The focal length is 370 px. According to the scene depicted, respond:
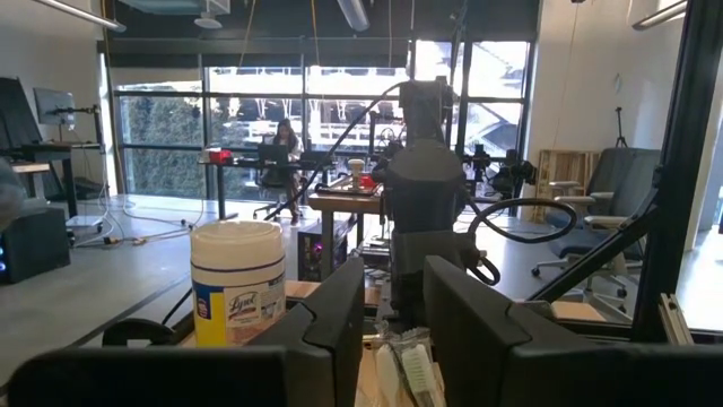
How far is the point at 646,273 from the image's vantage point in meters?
0.548

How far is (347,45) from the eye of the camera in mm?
4348

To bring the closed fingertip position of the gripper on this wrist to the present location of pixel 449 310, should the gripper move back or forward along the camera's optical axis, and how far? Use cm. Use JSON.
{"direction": "back", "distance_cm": 2.7}

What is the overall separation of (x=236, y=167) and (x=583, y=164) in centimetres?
410.6

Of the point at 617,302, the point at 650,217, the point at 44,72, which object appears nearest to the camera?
the point at 650,217

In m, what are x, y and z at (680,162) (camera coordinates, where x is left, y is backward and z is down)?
(-0.445, -0.509, -0.063)

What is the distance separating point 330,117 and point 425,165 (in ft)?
14.080

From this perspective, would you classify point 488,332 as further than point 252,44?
No

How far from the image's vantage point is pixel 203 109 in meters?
4.658

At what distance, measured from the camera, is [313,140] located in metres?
4.526

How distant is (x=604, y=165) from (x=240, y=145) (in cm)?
393.2

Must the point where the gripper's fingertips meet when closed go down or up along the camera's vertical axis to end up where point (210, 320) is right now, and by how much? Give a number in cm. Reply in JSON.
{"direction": "down", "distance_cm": 10.6}

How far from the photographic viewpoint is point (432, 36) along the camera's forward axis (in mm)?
4195

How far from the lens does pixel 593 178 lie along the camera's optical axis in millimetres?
2851

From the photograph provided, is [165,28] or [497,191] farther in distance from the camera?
[165,28]

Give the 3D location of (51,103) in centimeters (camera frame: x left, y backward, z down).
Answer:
(292.4, -339.0, -97.0)

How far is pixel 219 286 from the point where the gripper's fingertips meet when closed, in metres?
0.335

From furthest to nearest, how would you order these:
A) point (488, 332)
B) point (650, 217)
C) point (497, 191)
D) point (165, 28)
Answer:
point (165, 28), point (497, 191), point (650, 217), point (488, 332)

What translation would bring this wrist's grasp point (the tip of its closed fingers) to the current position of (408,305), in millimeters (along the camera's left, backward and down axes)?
(-24, -171, 57)

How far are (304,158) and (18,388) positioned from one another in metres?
4.216

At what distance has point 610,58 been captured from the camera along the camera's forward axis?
394.3 cm

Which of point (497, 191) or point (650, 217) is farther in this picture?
point (497, 191)

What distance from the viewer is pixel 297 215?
157.38 inches

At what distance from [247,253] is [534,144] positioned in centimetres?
451.7

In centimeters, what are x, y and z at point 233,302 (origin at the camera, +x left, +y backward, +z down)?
(14.2, -39.8, 10.4)

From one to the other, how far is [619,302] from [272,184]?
3.356 m

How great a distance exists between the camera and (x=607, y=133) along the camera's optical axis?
4.043 metres
